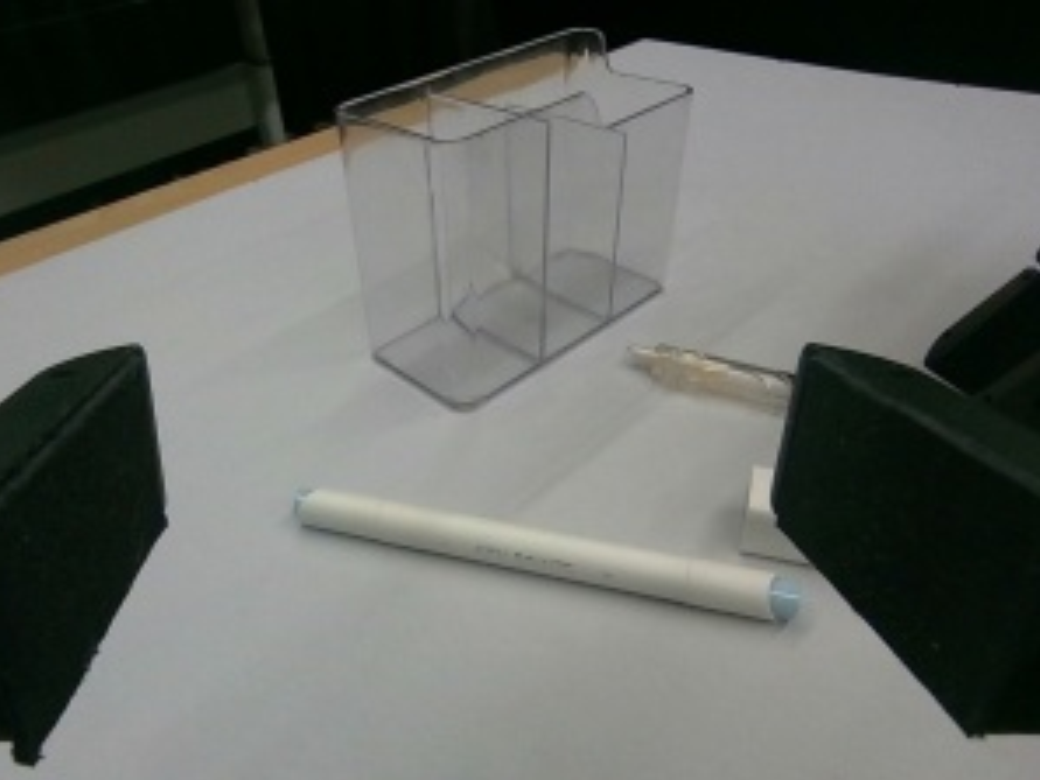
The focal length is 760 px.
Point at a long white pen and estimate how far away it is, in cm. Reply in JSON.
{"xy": [723, 585], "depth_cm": 20.2}
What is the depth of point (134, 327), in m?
0.358
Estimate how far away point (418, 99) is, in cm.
27.2
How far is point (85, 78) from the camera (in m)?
1.731
